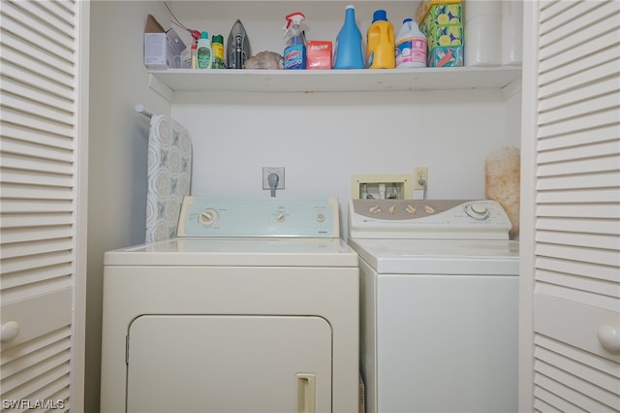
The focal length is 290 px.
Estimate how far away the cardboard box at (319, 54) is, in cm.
140.7
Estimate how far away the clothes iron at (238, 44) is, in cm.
147.9
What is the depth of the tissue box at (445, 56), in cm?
134.6
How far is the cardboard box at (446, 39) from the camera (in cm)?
134.2
